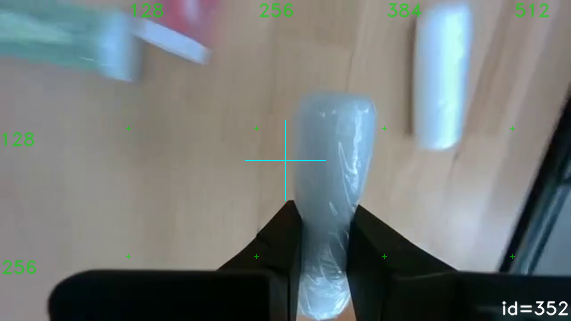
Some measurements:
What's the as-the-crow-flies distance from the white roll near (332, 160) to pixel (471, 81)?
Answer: Somewhere around 19.8 cm.
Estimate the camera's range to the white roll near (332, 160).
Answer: Estimated at 8.0 cm.
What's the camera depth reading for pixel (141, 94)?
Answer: The camera is 15.0 cm from pixel (141, 94).
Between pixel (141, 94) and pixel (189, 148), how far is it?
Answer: Best guess: 3.8 cm.
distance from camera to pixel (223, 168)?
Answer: 17.6 cm, roughly.
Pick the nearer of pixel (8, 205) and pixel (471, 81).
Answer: It's pixel (8, 205).
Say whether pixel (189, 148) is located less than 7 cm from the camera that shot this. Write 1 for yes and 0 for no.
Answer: 0
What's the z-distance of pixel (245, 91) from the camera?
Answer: Pixel (245, 91) sits about 16.7 cm away.
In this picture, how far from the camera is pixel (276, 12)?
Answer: It's 16.0 cm away.
